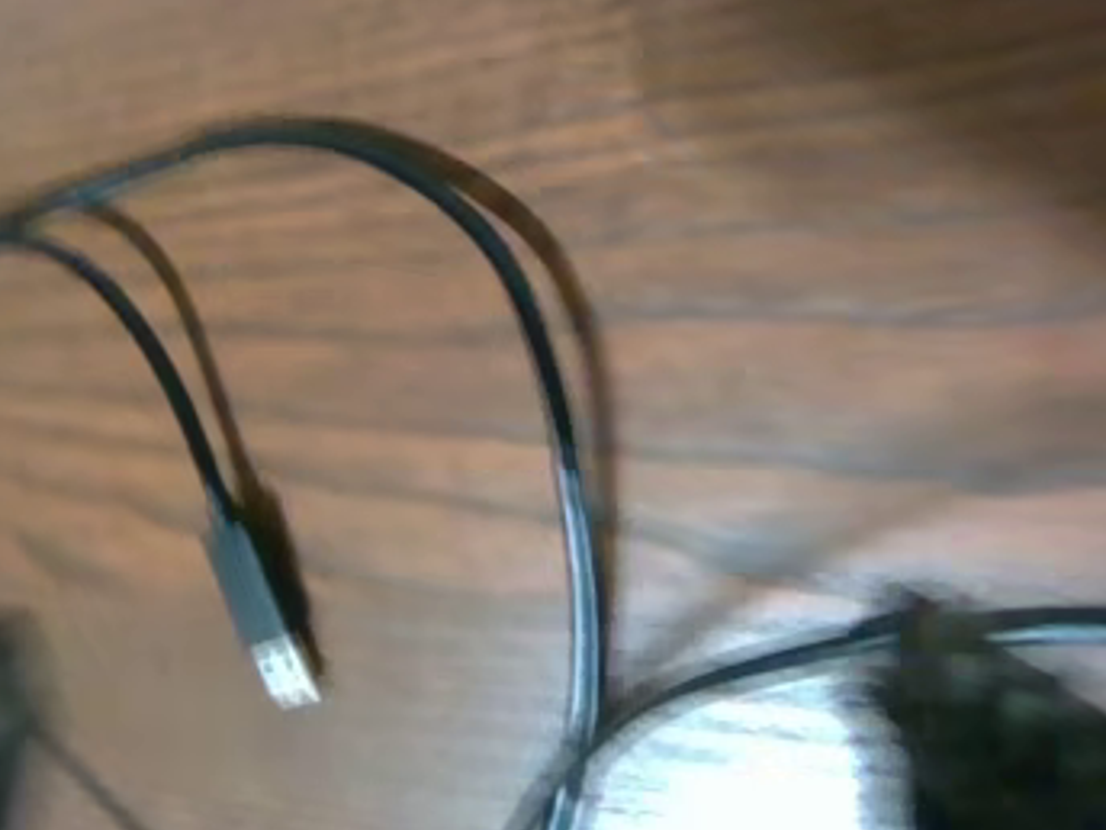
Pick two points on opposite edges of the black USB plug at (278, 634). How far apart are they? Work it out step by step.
Real size: about 4.3 cm
Edges: (236, 522), (305, 706)
Apparent size = sqrt((305 - 236)^2 + (706 - 522)^2) = 197 px
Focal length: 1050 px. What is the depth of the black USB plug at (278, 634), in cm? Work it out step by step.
Depth = focal length * real size / apparent size = 1050 * 4.3 / 197 = 22.9 cm
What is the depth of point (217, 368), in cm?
23.9
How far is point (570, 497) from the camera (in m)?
0.194
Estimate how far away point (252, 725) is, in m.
0.237
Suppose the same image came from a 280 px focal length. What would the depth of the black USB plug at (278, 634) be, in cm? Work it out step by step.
Depth = focal length * real size / apparent size = 280 * 4.3 / 197 = 6.1 cm
